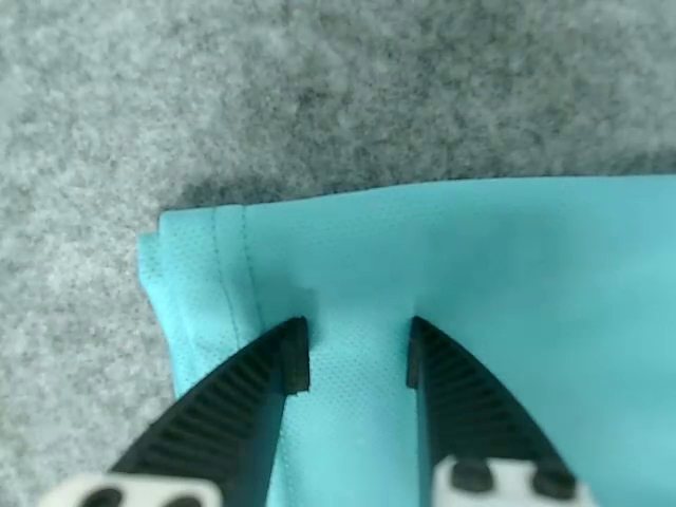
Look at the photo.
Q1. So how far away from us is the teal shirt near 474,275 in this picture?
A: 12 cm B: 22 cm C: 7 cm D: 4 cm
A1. A

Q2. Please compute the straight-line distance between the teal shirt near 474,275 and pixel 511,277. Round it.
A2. 1 cm

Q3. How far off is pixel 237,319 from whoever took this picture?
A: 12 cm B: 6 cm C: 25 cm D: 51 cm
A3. A

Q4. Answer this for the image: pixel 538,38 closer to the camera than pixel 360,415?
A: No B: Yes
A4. B

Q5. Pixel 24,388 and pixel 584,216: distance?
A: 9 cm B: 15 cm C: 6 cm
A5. B

